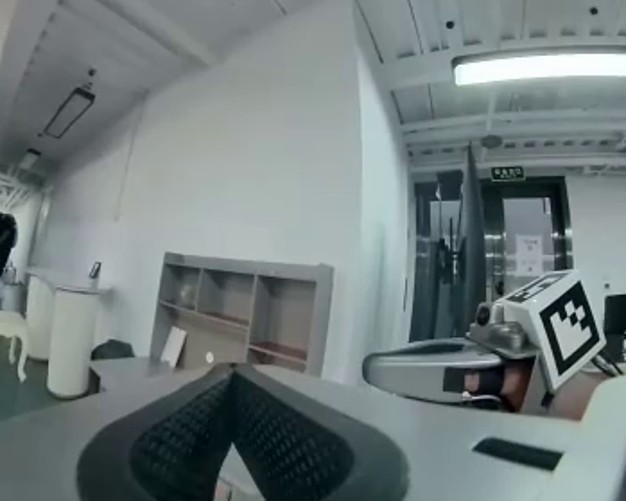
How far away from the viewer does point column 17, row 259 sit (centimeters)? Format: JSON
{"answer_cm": 327.5}

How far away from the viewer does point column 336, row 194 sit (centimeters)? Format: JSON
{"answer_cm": 109.9}

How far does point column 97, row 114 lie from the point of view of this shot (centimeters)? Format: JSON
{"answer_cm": 220.0}

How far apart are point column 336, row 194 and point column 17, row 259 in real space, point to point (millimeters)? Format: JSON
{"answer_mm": 6263}

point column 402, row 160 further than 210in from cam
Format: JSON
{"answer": false}

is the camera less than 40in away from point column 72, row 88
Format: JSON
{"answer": false}

